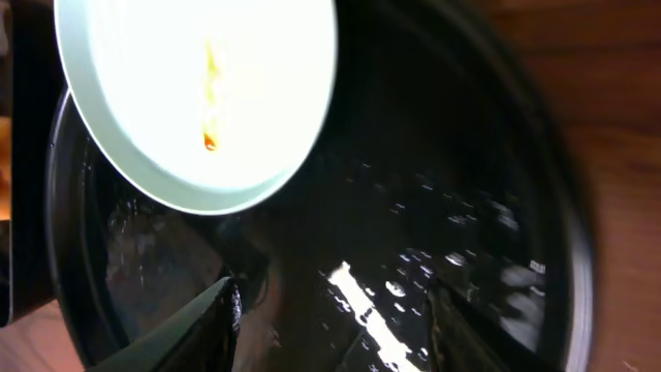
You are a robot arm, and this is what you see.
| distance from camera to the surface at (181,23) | 19.5 centimeters |
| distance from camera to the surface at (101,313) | 27.8 centimeters |
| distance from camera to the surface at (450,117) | 15.6 centimeters |
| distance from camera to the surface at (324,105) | 16.1 centimeters |
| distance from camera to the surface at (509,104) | 14.4 centimeters |
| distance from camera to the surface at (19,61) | 23.2 centimeters |
